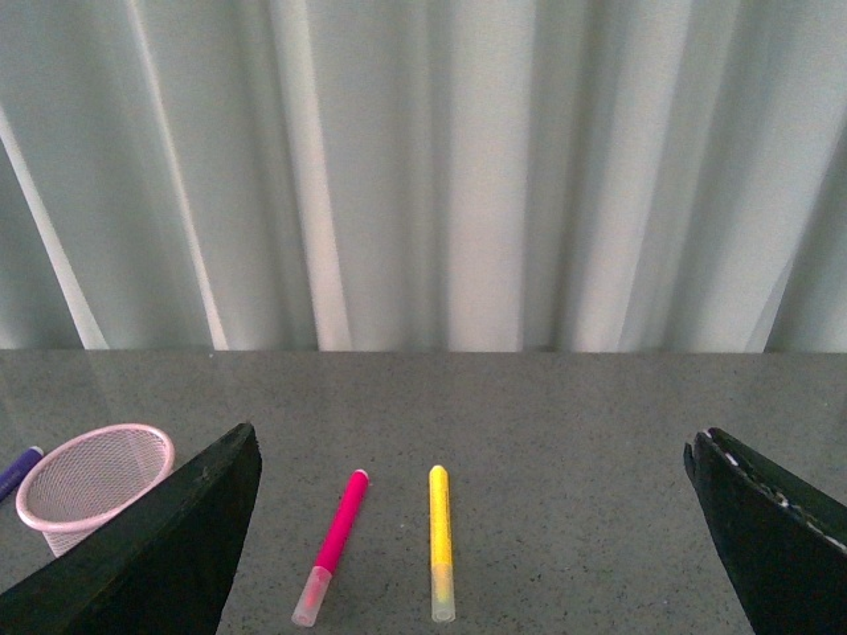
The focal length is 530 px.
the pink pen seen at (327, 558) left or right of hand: left
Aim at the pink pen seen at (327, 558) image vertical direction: down
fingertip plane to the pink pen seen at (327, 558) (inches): 7
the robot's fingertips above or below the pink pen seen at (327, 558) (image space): above
